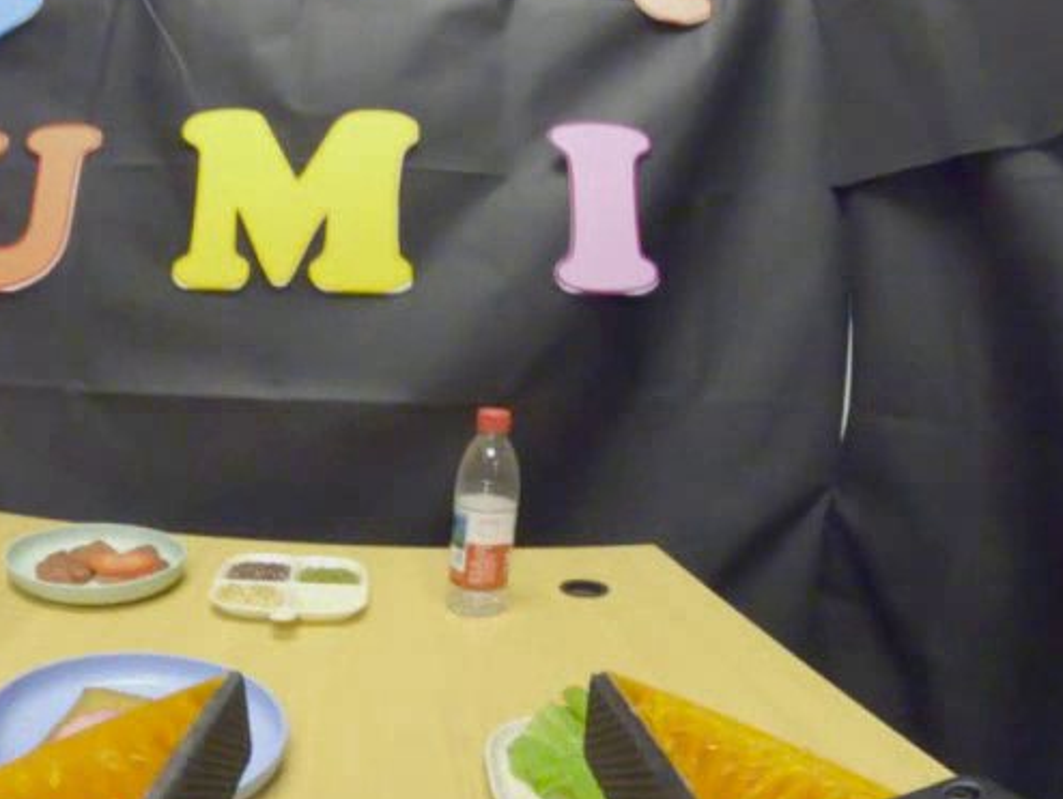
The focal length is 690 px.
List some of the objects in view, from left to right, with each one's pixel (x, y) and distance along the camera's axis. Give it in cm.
1. white divided dish: [276, 589], 65.4 cm
2. yellow letter: [349, 188], 97.8 cm
3. plastic bottle: [487, 485], 63.2 cm

